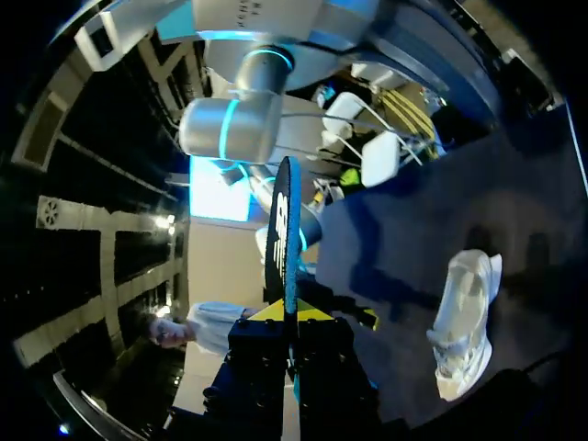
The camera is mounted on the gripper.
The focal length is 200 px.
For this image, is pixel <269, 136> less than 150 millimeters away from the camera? no
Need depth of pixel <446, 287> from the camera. about 234 millimeters
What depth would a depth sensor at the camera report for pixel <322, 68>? about 379 millimeters
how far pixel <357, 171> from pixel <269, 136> about 1941 millimeters
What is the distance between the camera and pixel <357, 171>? about 2034 millimeters
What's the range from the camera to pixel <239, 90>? about 314 millimeters
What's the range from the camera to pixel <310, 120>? about 2279 millimeters
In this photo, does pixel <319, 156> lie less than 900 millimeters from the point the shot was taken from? no
